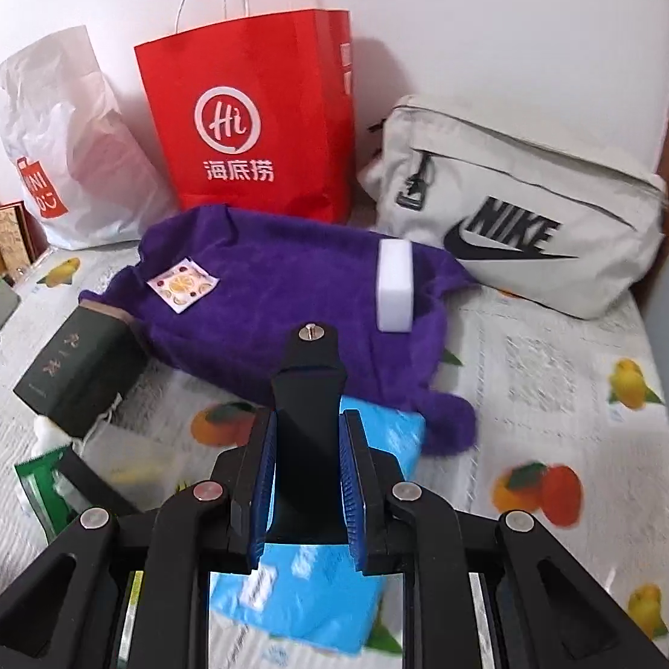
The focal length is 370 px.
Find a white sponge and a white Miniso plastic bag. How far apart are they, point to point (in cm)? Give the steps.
White sponge: at (395, 284), depth ≈ 30.6 cm
White Miniso plastic bag: at (70, 157), depth ≈ 35.8 cm
Difference across the image ≈ 40.5 cm
Depth difference = 35.8 − 30.6 = 5.2 cm
Distance = √(difference across the image² + depth difference²) = √(40.5² + 5.2²) = 40.8 cm
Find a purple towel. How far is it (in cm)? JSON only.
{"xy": [288, 314], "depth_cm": 36.7}
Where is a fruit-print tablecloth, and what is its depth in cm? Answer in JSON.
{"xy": [572, 410], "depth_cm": 26.5}
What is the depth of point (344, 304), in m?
0.37
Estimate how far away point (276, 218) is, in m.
0.43
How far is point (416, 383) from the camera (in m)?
0.26
